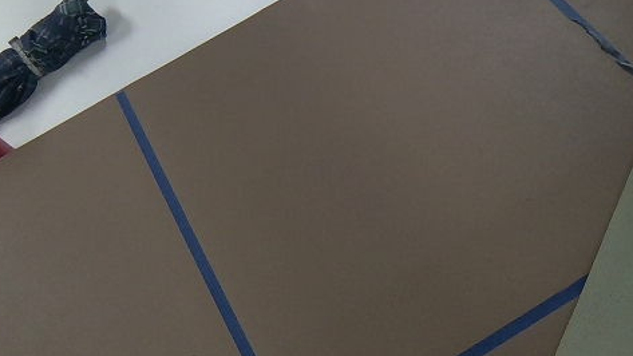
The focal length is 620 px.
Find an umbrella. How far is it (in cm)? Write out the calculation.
Location: (3, 84)
Endpoints: (12, 39), (42, 75)
Apparent size = √((42 − 12)² + (75 − 39)²) = 47 px
Actual size ≈ 5.5 cm
Distance from the camera = focal length × actual size ÷ apparent size = 620 × 5.5 ÷ 47 = 72.6 cm
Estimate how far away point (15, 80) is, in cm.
75.9
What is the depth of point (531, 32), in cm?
57.0
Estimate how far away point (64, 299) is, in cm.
53.9
